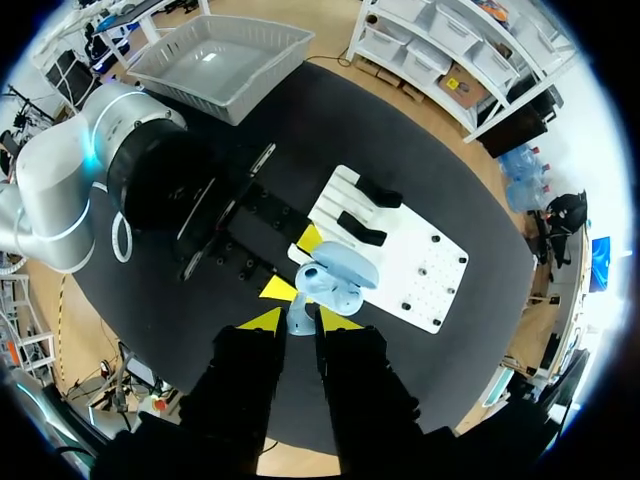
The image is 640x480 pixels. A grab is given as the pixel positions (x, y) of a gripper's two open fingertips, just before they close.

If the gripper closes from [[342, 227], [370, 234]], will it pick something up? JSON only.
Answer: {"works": false, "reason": "too_narrow"}

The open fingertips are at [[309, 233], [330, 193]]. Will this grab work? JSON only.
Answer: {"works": false, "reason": "misses"}

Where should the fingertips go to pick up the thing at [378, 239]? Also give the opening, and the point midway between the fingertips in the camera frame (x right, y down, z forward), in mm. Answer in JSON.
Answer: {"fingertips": [[349, 244], [363, 217]], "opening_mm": 43, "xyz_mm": [68, -4, 287]}

